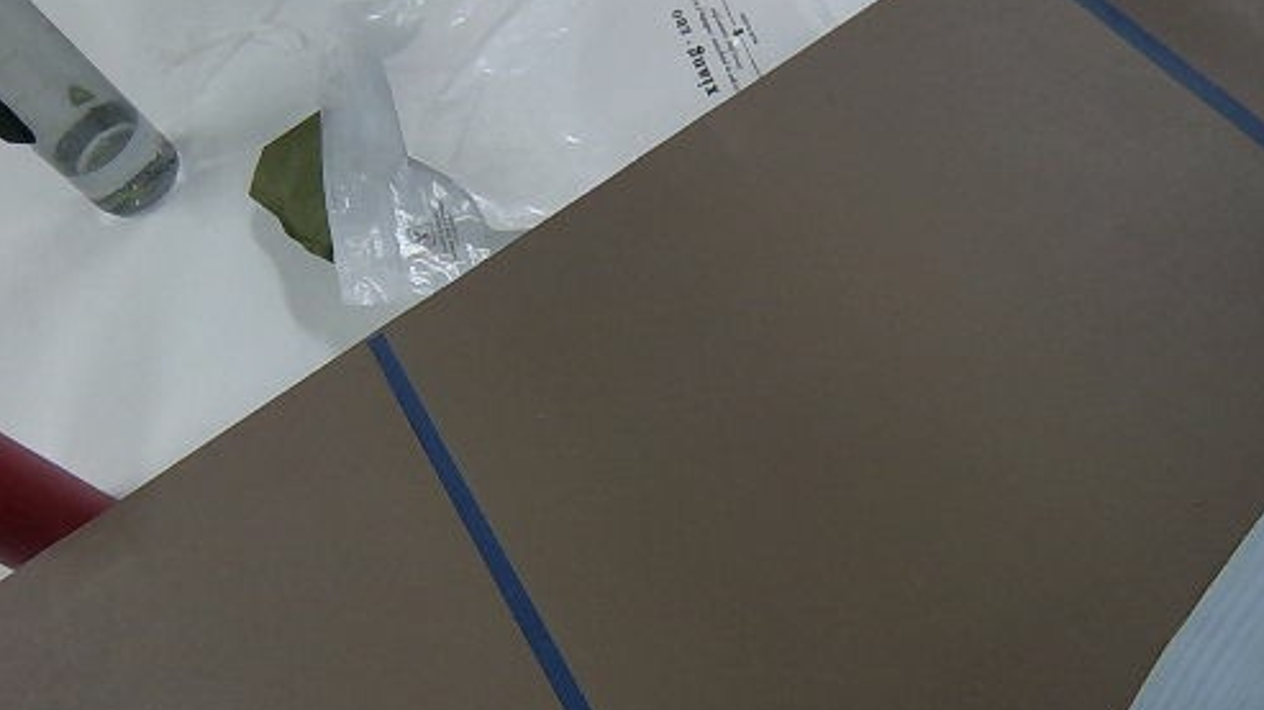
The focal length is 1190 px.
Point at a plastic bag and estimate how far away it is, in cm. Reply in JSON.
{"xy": [483, 103], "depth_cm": 78.1}
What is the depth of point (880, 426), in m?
0.527
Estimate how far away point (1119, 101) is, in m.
0.575
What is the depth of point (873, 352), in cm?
54.4
